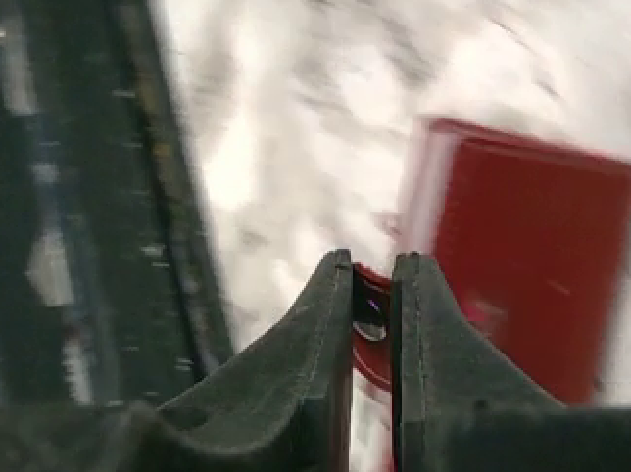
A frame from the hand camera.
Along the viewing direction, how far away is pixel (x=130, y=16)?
About 363 mm
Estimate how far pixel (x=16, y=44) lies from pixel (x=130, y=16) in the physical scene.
About 78 mm
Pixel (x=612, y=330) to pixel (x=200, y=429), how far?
About 191 mm
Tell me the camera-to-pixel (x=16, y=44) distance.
About 405 mm
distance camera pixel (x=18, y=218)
About 407 mm
